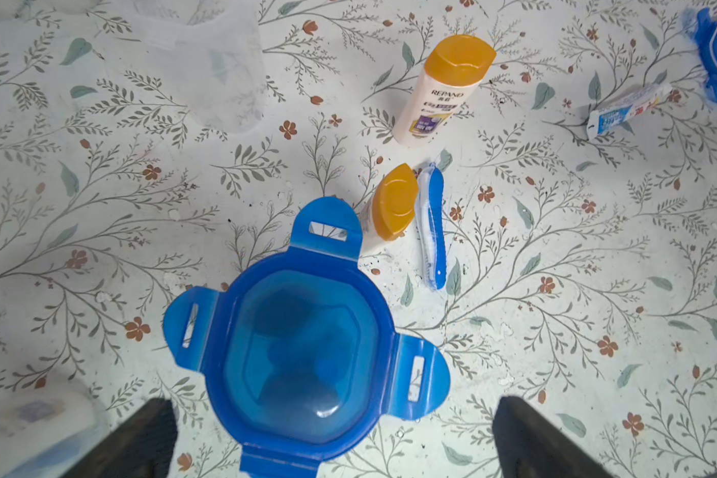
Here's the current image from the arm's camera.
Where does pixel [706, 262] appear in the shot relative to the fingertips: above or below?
In the shot, pixel [706, 262] is above the fingertips.
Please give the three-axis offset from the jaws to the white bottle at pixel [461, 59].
Approximately 0.08 m right, 0.08 m up and 0.18 m forward.
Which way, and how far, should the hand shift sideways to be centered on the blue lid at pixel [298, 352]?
Best guess: 0.02 m left.
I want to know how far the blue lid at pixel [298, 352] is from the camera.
The blue lid at pixel [298, 352] sits about 0.15 m away.
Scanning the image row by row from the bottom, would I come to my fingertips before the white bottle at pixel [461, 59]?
Yes.
